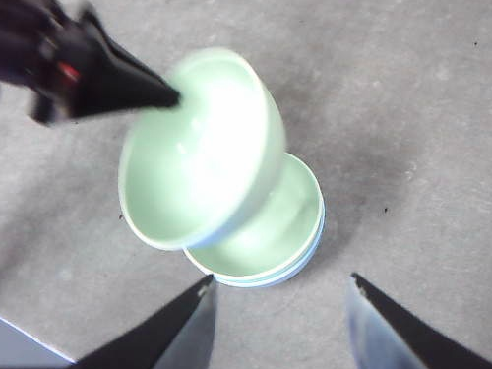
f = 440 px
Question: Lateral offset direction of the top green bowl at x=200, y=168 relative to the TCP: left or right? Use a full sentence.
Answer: Relative to the end effector, the top green bowl at x=200, y=168 falls on the left.

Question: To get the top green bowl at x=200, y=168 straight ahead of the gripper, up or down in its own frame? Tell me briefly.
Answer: Shift down.

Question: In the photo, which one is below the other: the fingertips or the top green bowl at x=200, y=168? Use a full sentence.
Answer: In the photo, the fingertips are below the top green bowl at x=200, y=168.

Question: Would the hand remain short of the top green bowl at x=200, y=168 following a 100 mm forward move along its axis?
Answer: yes

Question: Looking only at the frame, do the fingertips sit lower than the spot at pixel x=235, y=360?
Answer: No.

